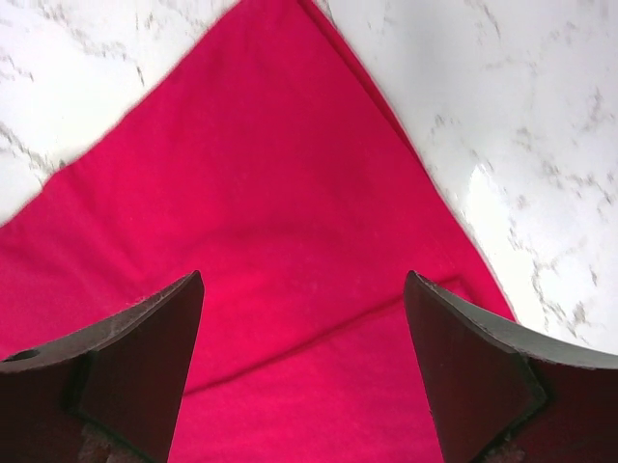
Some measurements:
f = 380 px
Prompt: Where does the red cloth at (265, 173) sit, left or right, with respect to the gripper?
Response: Left.

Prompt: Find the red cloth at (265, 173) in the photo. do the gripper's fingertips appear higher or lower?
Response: Lower.

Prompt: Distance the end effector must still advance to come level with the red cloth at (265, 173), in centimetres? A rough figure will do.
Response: 9cm.

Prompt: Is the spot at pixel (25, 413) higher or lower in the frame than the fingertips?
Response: Lower.

